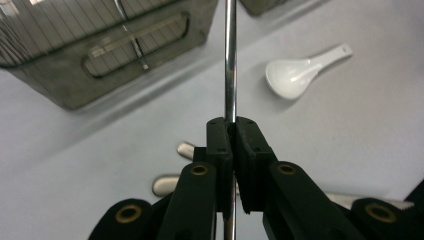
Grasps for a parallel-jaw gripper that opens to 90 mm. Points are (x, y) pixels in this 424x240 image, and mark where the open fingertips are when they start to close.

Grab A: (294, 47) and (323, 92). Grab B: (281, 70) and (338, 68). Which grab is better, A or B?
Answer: A

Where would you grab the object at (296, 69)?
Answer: [[291, 47], [321, 92]]

